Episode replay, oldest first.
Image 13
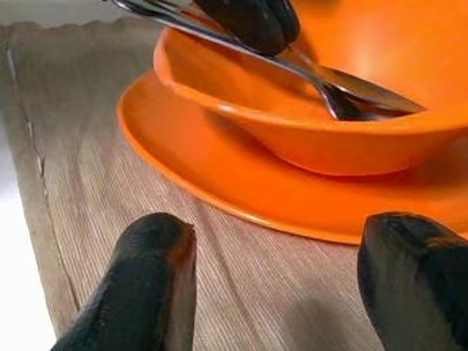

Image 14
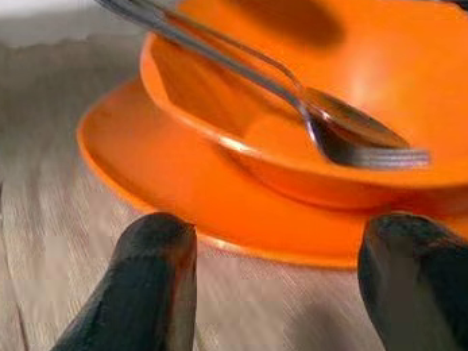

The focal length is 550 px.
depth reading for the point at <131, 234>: 9cm
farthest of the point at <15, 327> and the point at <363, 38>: the point at <363, 38>
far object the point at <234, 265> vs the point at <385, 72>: the point at <385, 72>
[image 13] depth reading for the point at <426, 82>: 31cm
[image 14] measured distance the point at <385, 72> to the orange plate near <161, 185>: 15cm
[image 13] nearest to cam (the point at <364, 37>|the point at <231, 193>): the point at <231, 193>
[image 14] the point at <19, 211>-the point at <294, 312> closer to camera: the point at <294, 312>
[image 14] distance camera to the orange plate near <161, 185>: 24cm
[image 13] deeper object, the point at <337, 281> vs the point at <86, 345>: the point at <337, 281>
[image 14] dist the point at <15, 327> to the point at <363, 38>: 24cm
